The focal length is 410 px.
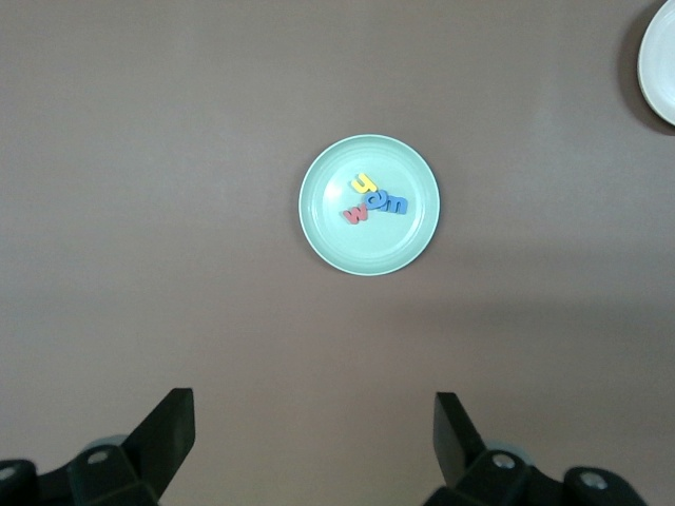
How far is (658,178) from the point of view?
1.935 ft

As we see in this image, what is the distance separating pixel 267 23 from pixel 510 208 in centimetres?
44.3

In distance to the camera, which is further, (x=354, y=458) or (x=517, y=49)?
(x=354, y=458)

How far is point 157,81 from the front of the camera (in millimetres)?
595

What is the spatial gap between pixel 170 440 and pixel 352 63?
1.868 ft

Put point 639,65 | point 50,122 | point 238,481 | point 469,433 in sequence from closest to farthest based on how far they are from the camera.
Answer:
point 469,433
point 639,65
point 50,122
point 238,481

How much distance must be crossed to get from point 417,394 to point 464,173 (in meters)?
0.347

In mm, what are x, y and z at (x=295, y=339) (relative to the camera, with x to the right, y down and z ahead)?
(-70, 128, 635)

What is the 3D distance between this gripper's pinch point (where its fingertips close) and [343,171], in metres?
0.469

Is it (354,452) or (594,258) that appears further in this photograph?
(354,452)

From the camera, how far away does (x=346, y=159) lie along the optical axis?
1.937 feet

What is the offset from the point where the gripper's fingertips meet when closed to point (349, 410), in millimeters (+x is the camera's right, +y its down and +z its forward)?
(24, 181, 483)

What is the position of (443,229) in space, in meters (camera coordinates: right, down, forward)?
(0.152, -0.042, 0.608)

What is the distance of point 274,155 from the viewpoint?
60.2cm

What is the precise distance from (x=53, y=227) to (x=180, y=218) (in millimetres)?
202

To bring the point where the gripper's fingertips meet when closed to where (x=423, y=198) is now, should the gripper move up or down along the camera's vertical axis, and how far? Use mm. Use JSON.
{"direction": "up", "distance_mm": 147}

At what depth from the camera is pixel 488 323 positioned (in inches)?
24.54

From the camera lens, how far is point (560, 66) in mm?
576

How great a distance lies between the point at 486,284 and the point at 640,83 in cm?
34.5

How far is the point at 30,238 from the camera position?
628 mm

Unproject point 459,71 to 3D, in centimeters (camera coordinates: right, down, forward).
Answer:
(16.9, -26.6, 58.0)

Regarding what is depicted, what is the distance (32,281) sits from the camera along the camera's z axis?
0.636 metres

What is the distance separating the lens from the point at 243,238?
0.618m

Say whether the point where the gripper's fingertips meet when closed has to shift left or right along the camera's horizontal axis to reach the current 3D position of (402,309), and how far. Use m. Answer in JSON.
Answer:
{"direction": "right", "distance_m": 0.104}

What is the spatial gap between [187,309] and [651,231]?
709mm

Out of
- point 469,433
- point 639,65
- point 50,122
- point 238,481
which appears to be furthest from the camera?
point 238,481

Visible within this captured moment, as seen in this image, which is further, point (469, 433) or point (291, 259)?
point (291, 259)
